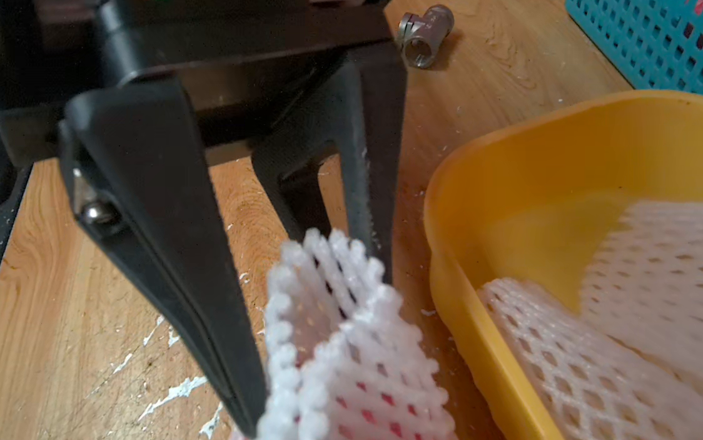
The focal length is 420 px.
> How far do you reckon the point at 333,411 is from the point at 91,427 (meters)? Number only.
0.174
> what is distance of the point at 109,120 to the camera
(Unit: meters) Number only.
0.074
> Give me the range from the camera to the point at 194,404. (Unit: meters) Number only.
0.202
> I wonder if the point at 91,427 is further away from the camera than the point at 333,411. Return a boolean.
True
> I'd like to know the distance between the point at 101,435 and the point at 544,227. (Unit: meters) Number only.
0.261
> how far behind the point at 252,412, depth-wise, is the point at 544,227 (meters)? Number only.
0.166
